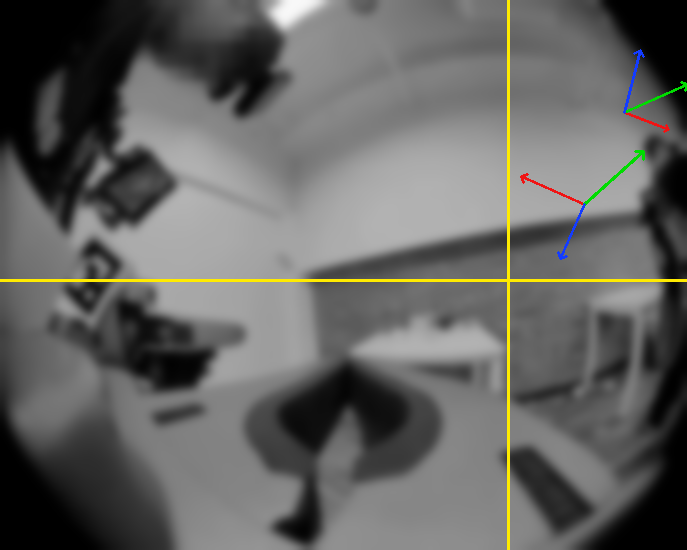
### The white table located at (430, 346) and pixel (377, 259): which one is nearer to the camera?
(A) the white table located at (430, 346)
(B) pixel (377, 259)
A

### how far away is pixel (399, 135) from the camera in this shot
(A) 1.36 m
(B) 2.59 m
A

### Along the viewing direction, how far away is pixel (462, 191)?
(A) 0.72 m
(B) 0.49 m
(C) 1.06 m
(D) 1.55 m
C

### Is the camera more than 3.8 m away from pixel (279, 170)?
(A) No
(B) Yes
A

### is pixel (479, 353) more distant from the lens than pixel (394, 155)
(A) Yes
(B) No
B

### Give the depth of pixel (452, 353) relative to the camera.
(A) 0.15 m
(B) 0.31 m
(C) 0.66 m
C

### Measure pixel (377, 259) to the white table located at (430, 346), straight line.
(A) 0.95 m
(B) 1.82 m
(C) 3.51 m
A

